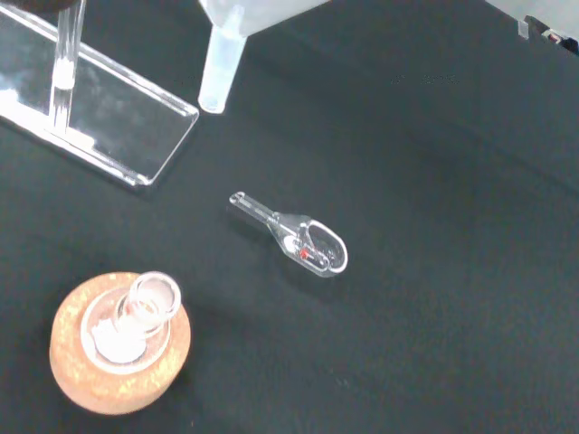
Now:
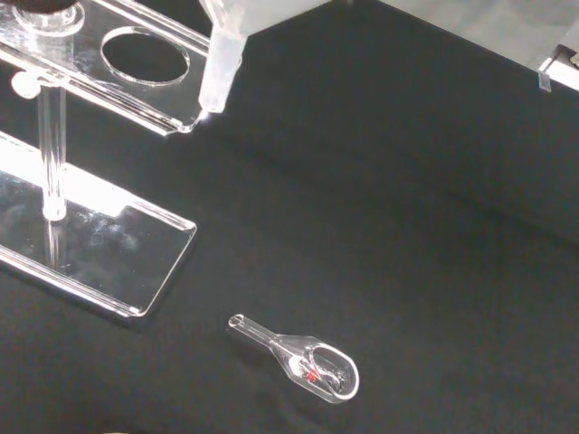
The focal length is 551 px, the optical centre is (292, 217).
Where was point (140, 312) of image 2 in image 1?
[147, 180]
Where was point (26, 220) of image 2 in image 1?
[36, 85]
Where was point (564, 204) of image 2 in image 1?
[538, 137]
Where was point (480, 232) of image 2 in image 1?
[461, 152]
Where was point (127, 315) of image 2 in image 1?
[134, 182]
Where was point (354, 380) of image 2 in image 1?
[343, 257]
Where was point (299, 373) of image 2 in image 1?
[293, 250]
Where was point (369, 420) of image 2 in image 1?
[354, 296]
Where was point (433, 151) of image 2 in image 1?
[422, 76]
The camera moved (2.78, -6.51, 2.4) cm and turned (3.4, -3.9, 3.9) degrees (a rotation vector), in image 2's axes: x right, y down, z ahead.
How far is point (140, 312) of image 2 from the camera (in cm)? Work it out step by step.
Same point in image 1: (147, 180)
Lens distortion: small
Corrected for the turn = (147, 180) rotated by (-3.4, 3.9, -3.9) degrees = (186, 222)
Disparity in y = 222 - 312 = -90 px
Pixels from centre = 222 - 217 = 5 px
Depth = (focal length · move down - pixels from centre · move ahead) / disparity = (551 · (-6.51) - 5 · 2.4) / (-90) = (-3587.01 - 12) / (-90) = -3599.01 / (-90) = 40.0 cm
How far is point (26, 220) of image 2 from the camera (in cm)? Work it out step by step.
Same point in image 1: (36, 85)
Lens distortion: small
Corrected for the turn = (36, 85) rotated by (-3.4, 3.9, -3.9) degrees = (76, 138)
Disparity in y = 138 - 220 = -82 px
Pixels from centre = 138 - 217 = -79 px
Depth = (focal length · move down - pixels from centre · move ahead) / disparity = (551 · (-6.51) - (-79) · 2.4) / (-82) = (-3587.01 - (-189.6)) / (-82) = -3397.41 / (-82) = 41.4 cm
